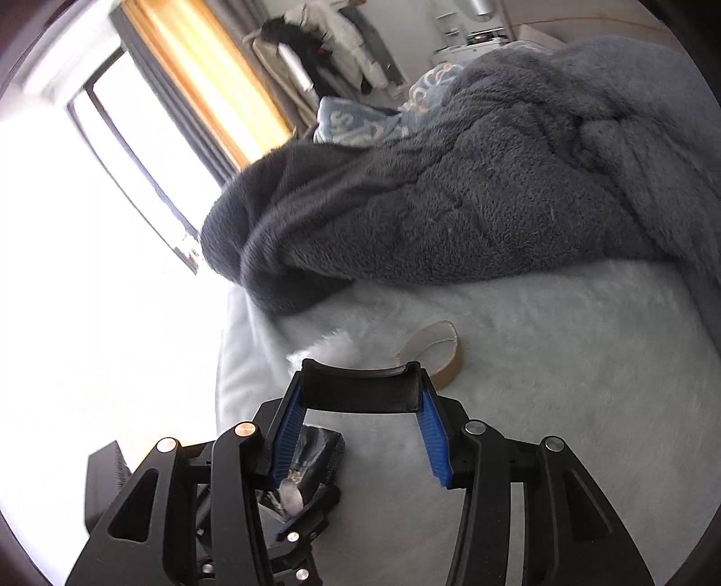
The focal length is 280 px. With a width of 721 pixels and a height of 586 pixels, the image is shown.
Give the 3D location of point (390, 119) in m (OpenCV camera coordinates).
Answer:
(0.073, -0.444, 0.561)

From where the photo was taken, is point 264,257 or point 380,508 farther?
point 264,257

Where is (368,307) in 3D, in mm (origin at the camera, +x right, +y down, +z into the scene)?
(9, 4, 290)

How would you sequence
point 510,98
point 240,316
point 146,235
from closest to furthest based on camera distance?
point 510,98 → point 240,316 → point 146,235

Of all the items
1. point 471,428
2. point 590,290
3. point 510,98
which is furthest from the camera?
point 510,98

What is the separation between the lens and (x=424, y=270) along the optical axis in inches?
9.49

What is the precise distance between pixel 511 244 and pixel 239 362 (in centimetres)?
32.9

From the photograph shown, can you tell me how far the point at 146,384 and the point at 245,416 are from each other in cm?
125.5

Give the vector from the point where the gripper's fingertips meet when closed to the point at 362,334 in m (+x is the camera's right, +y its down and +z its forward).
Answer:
(0.001, -0.006, 0.135)

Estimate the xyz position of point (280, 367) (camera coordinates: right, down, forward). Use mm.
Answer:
(-82, 65, 271)

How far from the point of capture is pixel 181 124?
122.0cm

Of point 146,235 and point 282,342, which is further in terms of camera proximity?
point 146,235

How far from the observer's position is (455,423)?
0.080 meters

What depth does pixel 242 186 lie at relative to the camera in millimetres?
310

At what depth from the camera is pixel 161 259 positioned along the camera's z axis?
5.709 feet

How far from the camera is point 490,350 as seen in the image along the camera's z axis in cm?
18.9

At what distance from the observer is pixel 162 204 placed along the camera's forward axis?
5.718ft

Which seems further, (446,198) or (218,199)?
(218,199)

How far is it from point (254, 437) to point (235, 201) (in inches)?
12.64

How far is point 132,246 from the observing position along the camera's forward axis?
1448 mm

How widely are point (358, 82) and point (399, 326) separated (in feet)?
6.595

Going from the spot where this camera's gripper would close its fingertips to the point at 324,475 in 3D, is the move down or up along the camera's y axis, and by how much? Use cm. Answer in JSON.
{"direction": "down", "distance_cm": 7.8}

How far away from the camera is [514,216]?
192 mm

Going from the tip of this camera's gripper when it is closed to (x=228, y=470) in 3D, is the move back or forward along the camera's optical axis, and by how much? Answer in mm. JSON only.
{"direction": "back", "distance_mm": 73}

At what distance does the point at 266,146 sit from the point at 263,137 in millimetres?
68

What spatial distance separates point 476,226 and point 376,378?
16.8cm

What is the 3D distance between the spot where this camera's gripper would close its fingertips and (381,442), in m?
0.078
